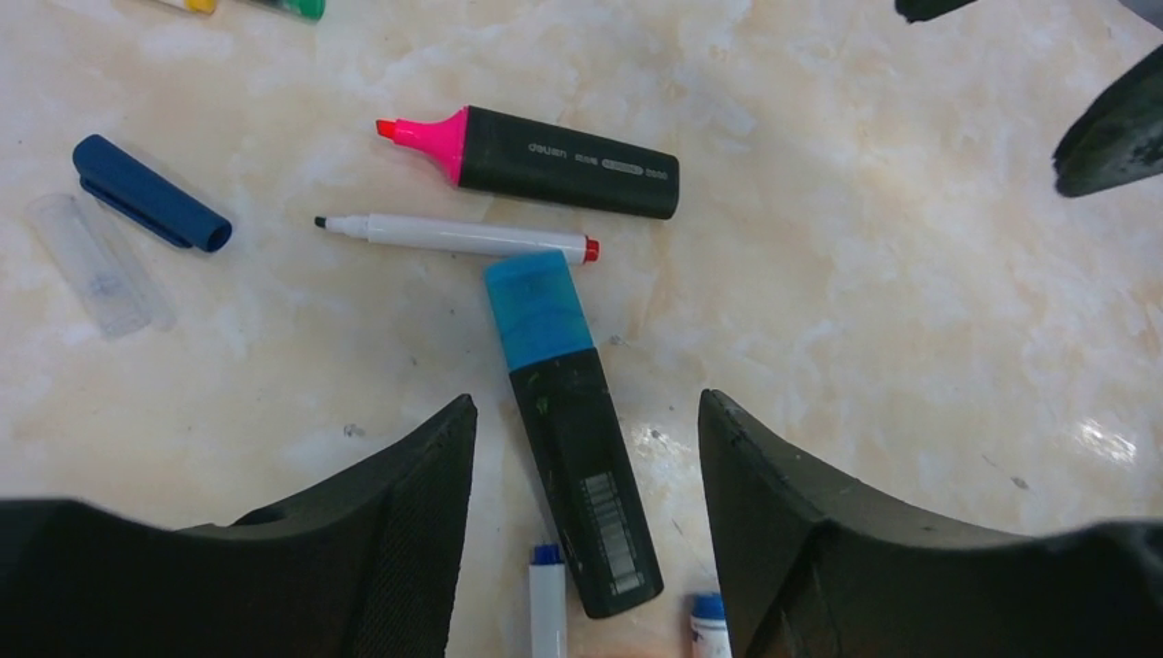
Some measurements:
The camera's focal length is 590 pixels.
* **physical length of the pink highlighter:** 9.9 cm
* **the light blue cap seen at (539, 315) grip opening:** 2.5 cm
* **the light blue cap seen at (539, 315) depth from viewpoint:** 17.3 cm
